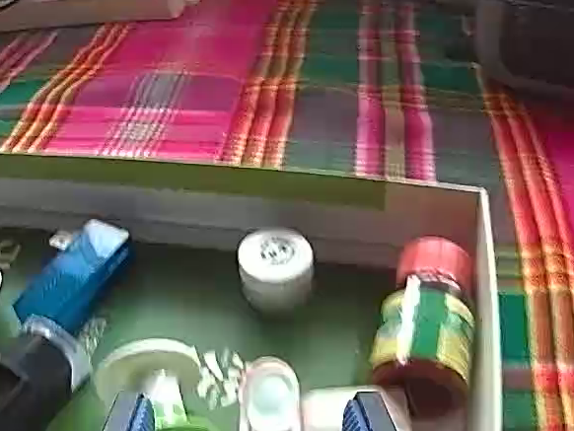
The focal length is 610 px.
A gripper closing on the white cap at 271,256 needs an opening of about twenty-six millimetres.
